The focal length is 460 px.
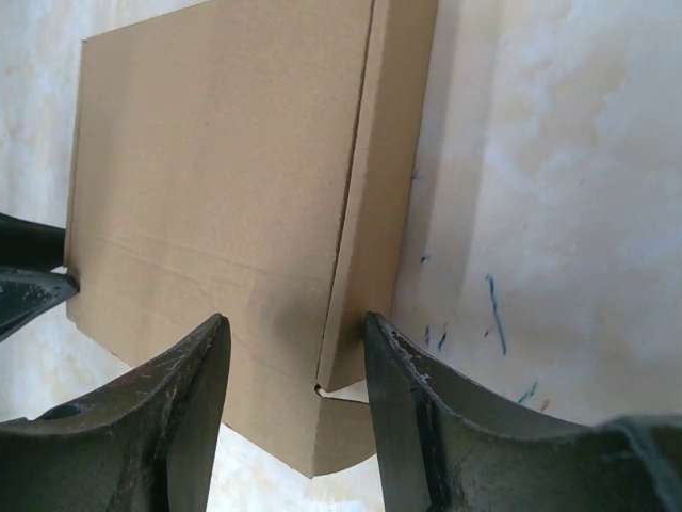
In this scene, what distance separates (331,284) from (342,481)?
0.090 meters

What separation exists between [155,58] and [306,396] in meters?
0.166

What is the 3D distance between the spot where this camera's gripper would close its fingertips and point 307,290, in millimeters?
11

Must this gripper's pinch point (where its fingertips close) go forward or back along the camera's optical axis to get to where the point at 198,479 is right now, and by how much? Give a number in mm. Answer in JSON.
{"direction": "back", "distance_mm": 47}

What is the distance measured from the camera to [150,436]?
0.070 meters

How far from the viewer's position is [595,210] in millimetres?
129

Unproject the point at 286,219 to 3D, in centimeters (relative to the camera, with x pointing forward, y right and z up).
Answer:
(15.7, -1.9, 1.3)

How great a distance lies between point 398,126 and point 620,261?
0.242 ft

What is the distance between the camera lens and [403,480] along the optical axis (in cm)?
9.5

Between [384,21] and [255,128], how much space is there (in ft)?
0.188

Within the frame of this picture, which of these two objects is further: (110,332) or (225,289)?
(110,332)

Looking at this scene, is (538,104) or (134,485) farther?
(538,104)

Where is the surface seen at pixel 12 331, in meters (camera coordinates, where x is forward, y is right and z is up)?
(0.242, -0.183, -0.042)

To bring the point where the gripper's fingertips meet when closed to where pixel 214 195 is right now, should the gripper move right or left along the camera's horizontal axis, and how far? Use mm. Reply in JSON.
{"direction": "left", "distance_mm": 36}

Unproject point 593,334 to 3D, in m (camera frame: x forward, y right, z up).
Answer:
(0.130, 0.069, -0.021)

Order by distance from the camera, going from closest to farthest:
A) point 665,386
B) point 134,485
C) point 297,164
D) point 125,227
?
point 134,485
point 665,386
point 297,164
point 125,227

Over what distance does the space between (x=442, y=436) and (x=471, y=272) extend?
8.8 cm

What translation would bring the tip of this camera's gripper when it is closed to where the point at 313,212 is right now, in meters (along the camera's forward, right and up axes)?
(0.002, 0.005, 0.036)

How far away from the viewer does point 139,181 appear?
0.212 meters

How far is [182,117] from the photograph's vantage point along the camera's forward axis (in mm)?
192

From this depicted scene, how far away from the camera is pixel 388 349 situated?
0.371 feet

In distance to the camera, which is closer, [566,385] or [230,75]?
[566,385]

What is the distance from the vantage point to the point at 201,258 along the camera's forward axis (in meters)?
0.183

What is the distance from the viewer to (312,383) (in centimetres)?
15.0

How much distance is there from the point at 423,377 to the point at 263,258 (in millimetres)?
85

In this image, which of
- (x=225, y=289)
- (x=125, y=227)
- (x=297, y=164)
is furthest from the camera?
(x=125, y=227)

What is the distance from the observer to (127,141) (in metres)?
0.219
